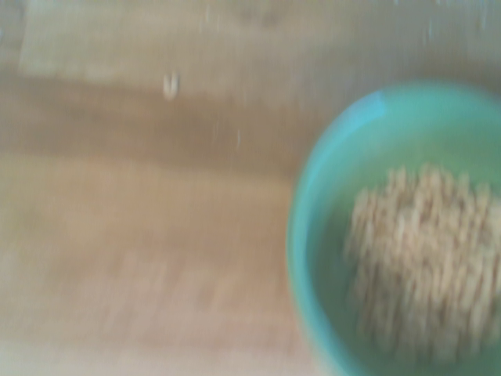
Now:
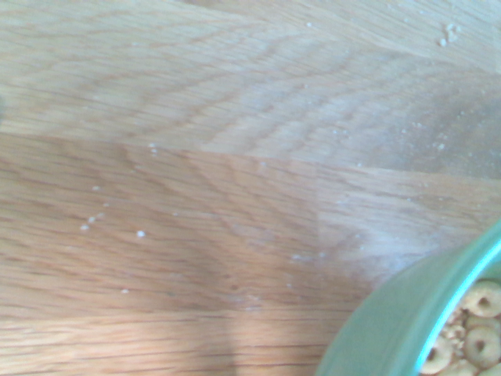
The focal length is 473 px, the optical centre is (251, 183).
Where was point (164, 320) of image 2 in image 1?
[248, 189]
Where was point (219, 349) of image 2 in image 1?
[275, 206]
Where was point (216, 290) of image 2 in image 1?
[274, 178]
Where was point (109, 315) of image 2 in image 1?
[223, 182]
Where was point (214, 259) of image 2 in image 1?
[274, 164]
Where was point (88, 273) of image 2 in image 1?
[214, 163]
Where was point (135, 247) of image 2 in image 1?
[235, 154]
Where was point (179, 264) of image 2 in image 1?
[256, 164]
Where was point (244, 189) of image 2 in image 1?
[291, 131]
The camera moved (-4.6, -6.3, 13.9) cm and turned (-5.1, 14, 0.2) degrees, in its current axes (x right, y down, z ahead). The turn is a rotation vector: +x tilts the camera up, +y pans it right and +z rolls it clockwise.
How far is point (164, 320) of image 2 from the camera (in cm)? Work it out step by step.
Same point in image 1: (248, 189)
Lens distortion: small
With the camera's turn undone = (248, 189) rotated by (5.1, -14, -0.2) degrees = (130, 146)
Parallax in y = 146 - 320 = -174 px
Pixels from centre = 146 - 183 = -37 px
Depth = (focal length × move down - pixels from centre × move ahead) / parallax = (473 × (-6.3) - (-37) × 13.9) / (-174) = (-2979.9 - (-514.3)) / (-174) = -2465.6 / (-174) = 14.2 cm
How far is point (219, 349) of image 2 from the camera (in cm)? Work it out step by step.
Same point in image 1: (275, 206)
Lens distortion: small
With the camera's turn undone = (275, 206) rotated by (5.1, -14, -0.2) degrees = (158, 164)
Parallax in y = 164 - 349 = -185 px
Pixels from centre = 164 - 183 = -19 px
Depth = (focal length × move down - pixels from centre × move ahead) / parallax = (473 × (-6.3) - (-19) × 13.9) / (-185) = (-2979.9 - (-264.1)) / (-185) = -2715.8 / (-185) = 14.7 cm
